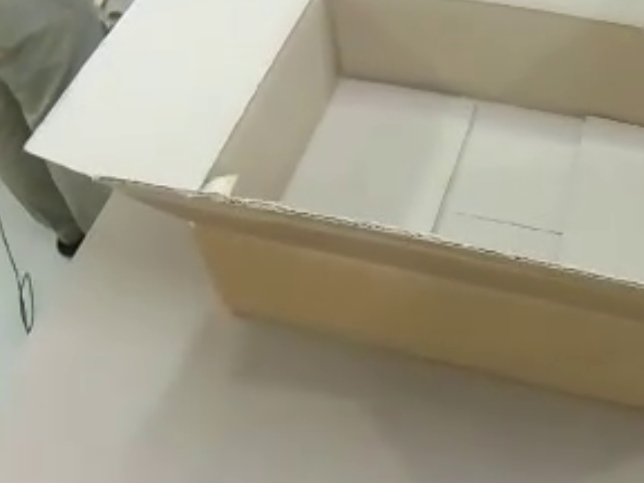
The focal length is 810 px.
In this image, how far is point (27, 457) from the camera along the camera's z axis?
0.53 m

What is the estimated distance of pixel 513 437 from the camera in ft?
1.64

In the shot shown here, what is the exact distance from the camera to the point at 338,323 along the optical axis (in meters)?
0.54

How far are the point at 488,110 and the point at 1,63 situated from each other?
92.6 centimetres

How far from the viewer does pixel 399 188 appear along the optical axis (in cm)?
63.1

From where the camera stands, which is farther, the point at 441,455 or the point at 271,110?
the point at 271,110

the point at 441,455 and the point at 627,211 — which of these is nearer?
the point at 441,455

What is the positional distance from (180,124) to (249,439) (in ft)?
0.71

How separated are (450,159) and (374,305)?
186 millimetres

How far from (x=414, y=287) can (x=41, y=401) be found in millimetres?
287

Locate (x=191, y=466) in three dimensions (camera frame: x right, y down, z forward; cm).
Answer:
(-8.7, 14.8, 51.7)

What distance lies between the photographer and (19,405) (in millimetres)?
559

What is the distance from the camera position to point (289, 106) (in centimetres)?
62.3

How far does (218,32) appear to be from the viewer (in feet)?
1.92

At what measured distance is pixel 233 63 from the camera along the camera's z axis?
57.4 centimetres

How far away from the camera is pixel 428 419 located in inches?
20.34

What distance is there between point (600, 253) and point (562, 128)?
0.13 meters

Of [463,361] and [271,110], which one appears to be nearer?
[463,361]

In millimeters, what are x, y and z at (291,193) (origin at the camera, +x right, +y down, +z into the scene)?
(-24, -38, 642)

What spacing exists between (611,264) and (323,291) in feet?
0.71

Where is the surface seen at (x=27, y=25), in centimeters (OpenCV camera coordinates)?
(-46.6, -34.3, 119.7)
